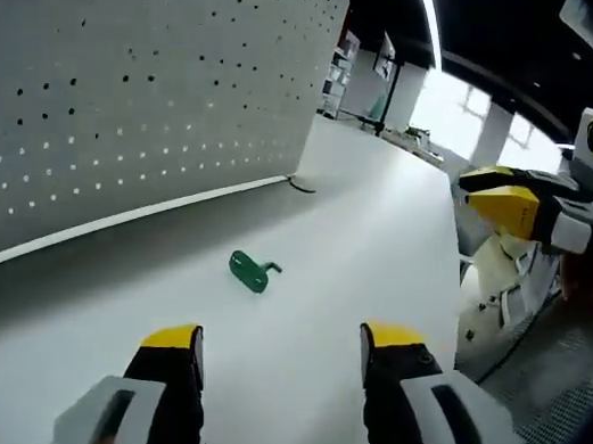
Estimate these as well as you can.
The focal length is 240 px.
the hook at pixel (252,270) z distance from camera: 20.3 centimeters
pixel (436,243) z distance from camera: 41.7 centimeters
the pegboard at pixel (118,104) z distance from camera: 15.0 centimeters
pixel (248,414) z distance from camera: 11.5 centimeters
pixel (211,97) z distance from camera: 22.7 centimeters
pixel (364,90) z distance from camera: 439.1 centimeters
